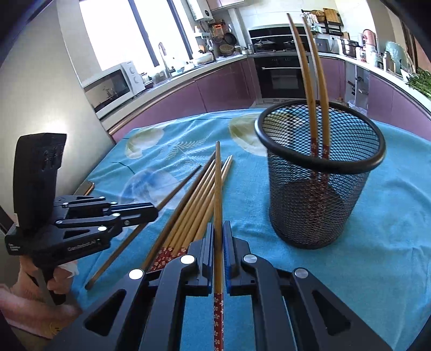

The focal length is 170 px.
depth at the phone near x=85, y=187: 31.3cm.
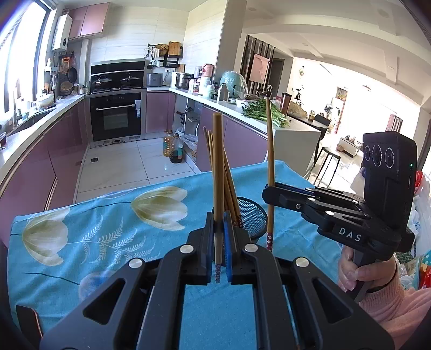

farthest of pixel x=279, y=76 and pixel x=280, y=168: Pixel x=279, y=76.
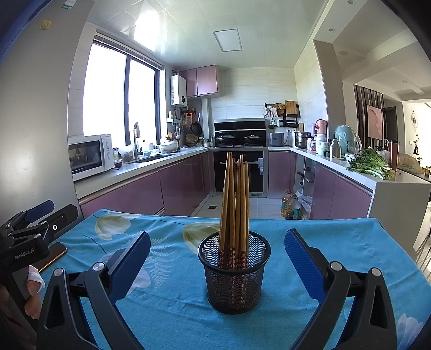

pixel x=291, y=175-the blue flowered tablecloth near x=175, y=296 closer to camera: The blue flowered tablecloth near x=175, y=296.
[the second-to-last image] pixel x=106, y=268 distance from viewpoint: 19.7cm.
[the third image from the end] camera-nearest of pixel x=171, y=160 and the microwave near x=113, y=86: Pixel x=171, y=160.
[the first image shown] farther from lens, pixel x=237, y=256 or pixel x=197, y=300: Pixel x=197, y=300.
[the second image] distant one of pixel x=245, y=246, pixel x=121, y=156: Pixel x=121, y=156.
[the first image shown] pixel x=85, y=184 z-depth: 32.6cm.
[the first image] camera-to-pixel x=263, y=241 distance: 14.0cm.
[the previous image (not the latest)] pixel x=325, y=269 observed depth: 25.4cm.
